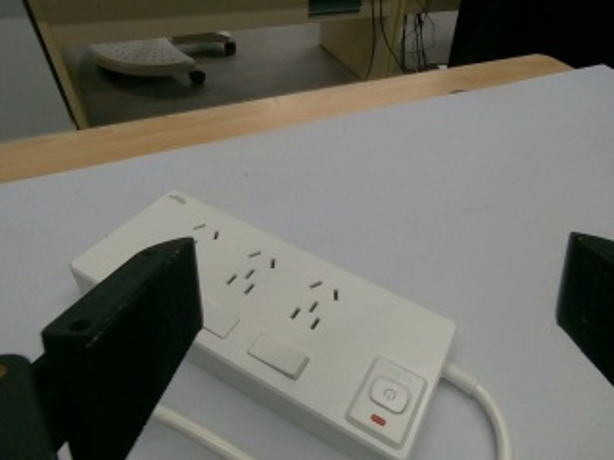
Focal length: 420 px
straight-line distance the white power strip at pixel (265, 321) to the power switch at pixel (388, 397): 0.076 m
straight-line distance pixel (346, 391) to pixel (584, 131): 0.426 m
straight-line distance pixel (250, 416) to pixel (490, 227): 0.231 m
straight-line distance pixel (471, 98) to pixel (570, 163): 0.144 m
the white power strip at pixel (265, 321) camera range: 0.229 m
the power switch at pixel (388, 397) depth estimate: 0.197 m
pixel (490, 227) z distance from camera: 0.327 m
